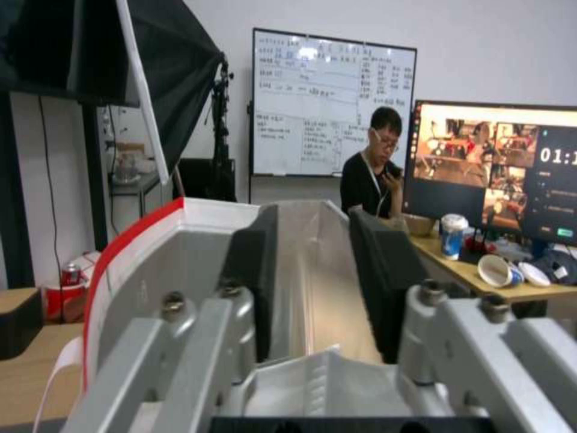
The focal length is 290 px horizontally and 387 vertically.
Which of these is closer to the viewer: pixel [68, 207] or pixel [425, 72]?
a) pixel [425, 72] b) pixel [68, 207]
b
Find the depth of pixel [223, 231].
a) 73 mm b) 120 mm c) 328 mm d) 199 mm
c
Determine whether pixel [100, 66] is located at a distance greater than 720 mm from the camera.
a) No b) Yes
b
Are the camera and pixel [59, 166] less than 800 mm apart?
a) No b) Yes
a
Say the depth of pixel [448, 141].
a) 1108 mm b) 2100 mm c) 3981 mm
a
